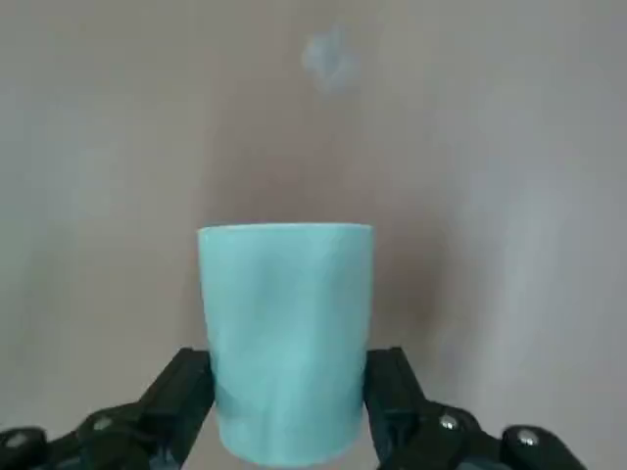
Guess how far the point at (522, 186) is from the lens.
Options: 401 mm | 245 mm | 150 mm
245 mm
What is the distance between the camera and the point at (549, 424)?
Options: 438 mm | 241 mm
241 mm
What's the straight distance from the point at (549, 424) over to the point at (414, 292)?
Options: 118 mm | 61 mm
118 mm
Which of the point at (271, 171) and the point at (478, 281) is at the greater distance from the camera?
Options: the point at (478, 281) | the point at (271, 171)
the point at (271, 171)
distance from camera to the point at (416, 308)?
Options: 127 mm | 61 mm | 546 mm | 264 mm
264 mm
